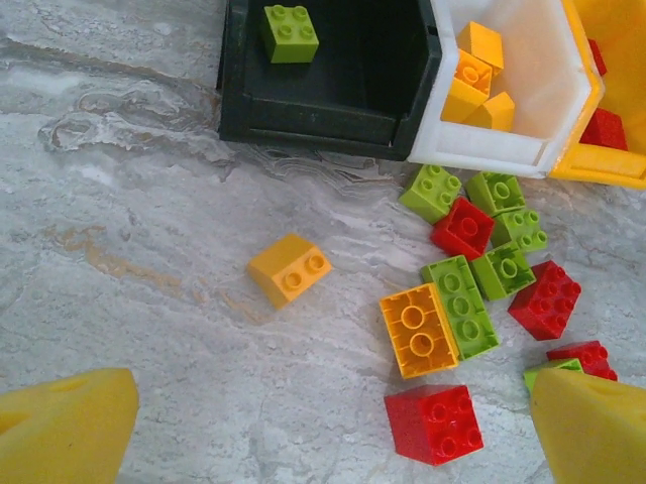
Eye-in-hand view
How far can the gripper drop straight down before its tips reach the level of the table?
13.1 cm
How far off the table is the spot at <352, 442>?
0.0 cm
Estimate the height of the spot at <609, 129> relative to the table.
3.5 cm
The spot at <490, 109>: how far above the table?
3.4 cm
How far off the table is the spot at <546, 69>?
5.9 cm
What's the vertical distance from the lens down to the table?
22.4 cm
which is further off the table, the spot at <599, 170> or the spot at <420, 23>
the spot at <420, 23>
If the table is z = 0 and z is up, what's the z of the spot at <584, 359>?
2.3 cm
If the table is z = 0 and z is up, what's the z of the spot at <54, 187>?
0.0 cm
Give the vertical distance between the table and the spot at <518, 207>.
2.3 cm
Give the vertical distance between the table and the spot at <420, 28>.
7.5 cm
